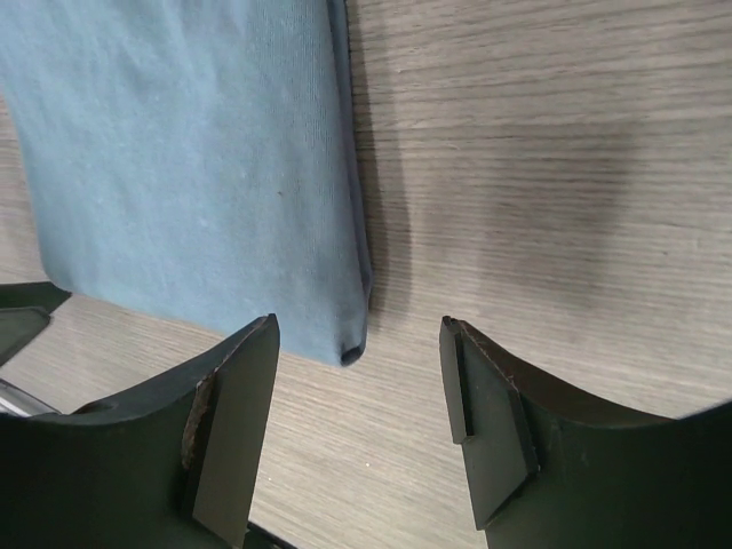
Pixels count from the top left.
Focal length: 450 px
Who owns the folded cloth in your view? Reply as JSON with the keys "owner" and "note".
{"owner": null, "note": "The photo doesn't show who owns the cloth."}
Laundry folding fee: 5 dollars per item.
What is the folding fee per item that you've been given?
5 dollars
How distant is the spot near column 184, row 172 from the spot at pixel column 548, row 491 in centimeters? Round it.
19
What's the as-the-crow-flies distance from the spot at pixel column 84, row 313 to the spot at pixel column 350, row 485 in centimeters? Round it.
26
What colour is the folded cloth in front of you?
Greyish blue
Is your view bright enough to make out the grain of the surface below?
Yes, the lighting is good enough to show the grain of the surface clearly.
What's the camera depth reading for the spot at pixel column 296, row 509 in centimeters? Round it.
29
